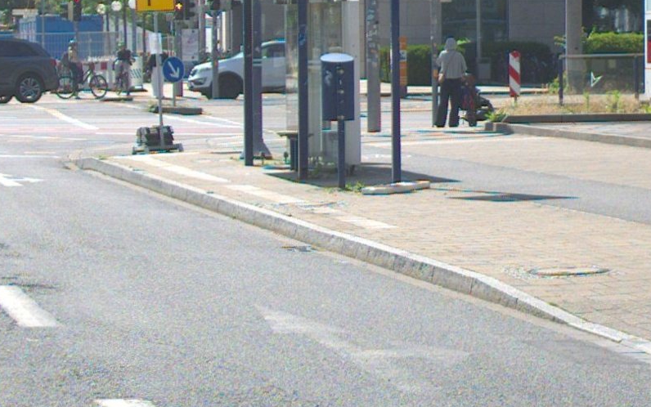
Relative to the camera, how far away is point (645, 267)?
19.1m

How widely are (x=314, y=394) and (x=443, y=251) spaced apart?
810cm

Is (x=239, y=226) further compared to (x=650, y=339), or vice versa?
(x=239, y=226)

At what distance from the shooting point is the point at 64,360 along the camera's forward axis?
14.3 meters

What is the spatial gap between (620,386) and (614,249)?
7.25 meters

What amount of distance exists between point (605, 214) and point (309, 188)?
6.42 meters

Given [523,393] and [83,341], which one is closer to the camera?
[523,393]

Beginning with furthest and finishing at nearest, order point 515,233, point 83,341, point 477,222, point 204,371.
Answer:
point 477,222, point 515,233, point 83,341, point 204,371

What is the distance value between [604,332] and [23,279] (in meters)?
5.03

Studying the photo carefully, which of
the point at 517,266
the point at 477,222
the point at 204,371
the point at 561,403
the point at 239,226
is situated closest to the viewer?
the point at 561,403

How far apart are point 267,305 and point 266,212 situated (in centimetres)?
959

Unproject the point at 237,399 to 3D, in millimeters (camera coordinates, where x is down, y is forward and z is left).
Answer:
(890, 12849, 403)

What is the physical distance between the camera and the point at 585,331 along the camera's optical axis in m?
16.1

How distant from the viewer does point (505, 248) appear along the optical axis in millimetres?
21308

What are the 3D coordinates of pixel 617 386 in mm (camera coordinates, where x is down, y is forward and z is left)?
(871, 13466, -1400)

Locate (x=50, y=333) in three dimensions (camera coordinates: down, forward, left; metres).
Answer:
(0.72, 15.68, 1.53)

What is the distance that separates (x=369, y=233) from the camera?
23074mm

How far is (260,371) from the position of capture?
13.8m

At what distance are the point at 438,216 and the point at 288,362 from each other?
1087 centimetres

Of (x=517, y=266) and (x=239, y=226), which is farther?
(x=239, y=226)

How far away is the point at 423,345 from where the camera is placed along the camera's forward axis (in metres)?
15.3

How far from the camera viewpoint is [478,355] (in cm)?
1477

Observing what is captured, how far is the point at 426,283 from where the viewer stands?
1959cm
